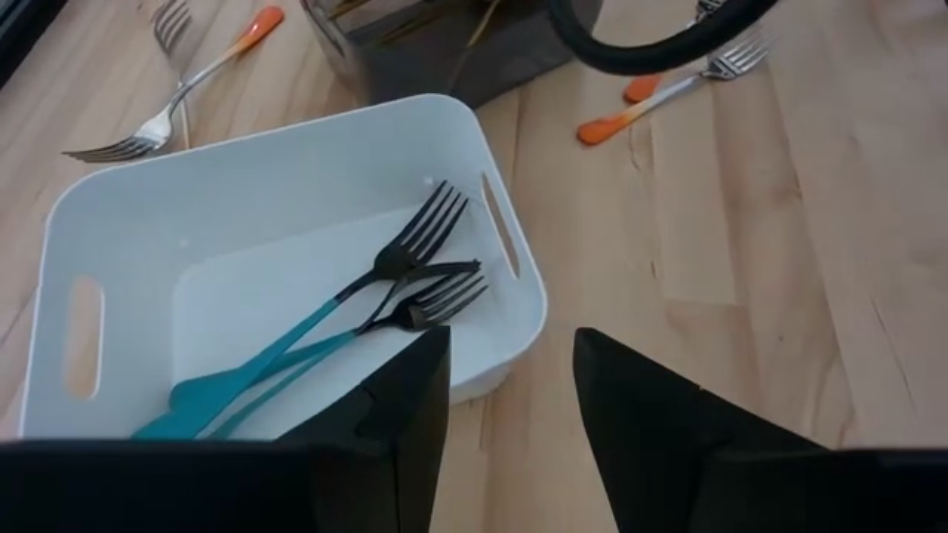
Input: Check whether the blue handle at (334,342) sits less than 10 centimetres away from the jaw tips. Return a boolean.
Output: false
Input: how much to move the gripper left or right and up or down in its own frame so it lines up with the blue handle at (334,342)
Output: 8.7 centimetres left and 6.8 centimetres down
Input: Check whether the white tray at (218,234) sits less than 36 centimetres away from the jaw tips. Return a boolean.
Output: true
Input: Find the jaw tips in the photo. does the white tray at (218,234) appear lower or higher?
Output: higher
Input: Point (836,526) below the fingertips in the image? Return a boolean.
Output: true
